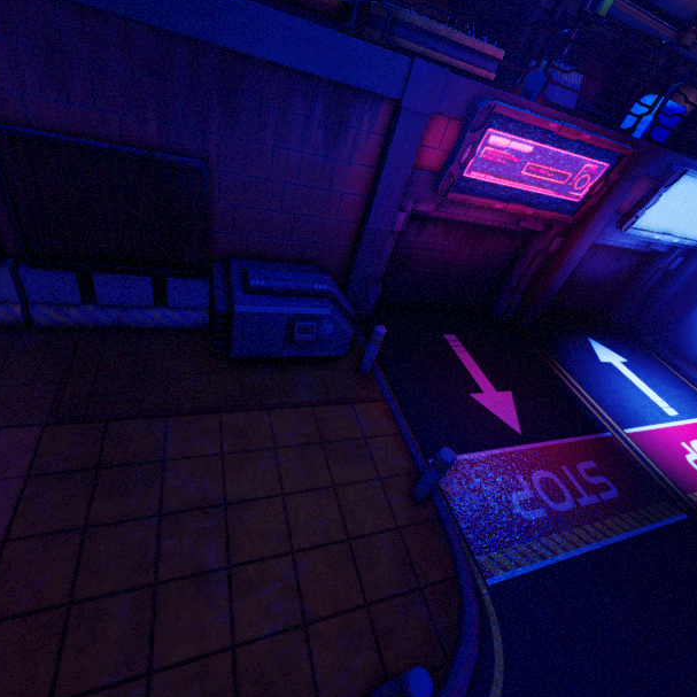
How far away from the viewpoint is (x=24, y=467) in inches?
169

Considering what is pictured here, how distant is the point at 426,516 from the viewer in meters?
5.09

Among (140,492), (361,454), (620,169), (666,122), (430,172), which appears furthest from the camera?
(666,122)

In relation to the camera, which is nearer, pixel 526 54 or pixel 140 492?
pixel 140 492

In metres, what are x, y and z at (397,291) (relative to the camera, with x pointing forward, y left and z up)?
(9.05, -1.23, 1.44)

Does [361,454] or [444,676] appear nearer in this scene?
[444,676]

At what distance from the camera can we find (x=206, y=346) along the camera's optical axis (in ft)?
21.0

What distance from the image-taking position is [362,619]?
13.2 ft

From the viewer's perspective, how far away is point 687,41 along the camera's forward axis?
441 inches

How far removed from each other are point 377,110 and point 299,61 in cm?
142

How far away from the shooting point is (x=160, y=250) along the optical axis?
20.2 ft

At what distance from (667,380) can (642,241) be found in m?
4.00

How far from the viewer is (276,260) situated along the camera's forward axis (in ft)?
22.5

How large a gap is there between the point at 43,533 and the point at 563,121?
9.35m

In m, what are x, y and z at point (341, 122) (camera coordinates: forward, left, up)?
(5.57, 0.10, 3.48)

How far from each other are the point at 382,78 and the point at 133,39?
10.3ft

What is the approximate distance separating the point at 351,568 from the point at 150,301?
5.02 metres

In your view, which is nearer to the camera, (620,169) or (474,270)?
(620,169)

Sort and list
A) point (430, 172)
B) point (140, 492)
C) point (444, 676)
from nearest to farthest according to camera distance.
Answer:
1. point (444, 676)
2. point (140, 492)
3. point (430, 172)

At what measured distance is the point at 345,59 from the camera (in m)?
4.80

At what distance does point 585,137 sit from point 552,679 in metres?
7.85

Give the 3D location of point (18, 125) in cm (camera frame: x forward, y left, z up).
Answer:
(460, 410, 278)

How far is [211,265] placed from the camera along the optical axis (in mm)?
6588
